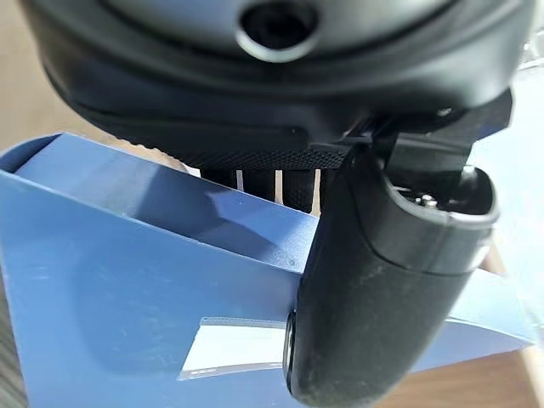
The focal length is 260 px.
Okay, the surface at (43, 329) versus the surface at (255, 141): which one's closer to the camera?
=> The surface at (255, 141)
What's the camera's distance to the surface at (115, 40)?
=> Roughly 4 cm
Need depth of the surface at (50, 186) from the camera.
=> Roughly 8 cm
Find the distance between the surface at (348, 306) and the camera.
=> Roughly 7 cm
